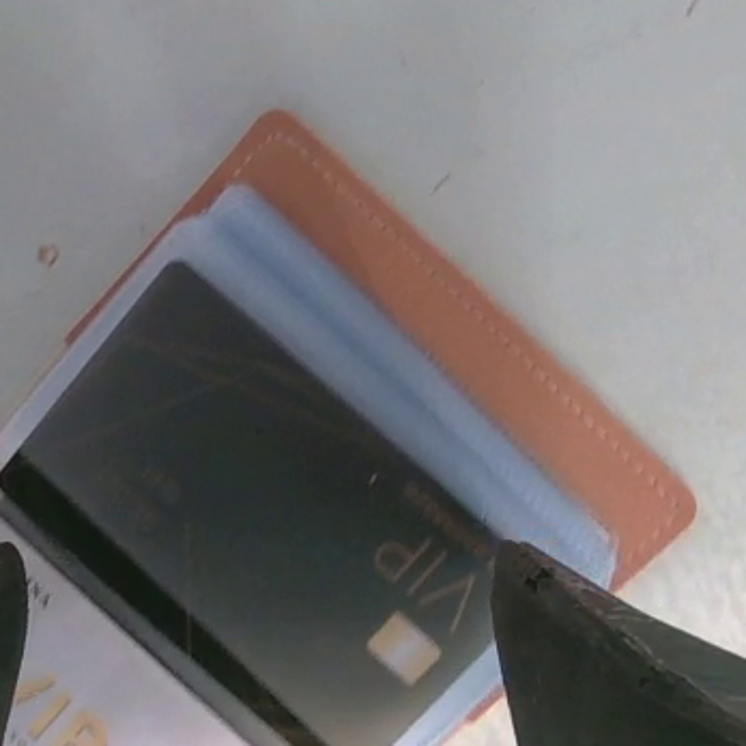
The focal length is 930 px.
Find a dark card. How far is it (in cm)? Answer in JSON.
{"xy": [203, 474], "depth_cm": 16.4}
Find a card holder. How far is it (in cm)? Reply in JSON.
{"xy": [398, 330], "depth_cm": 16.3}
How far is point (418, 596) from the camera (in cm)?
16.1
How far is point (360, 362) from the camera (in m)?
0.16
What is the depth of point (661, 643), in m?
0.10
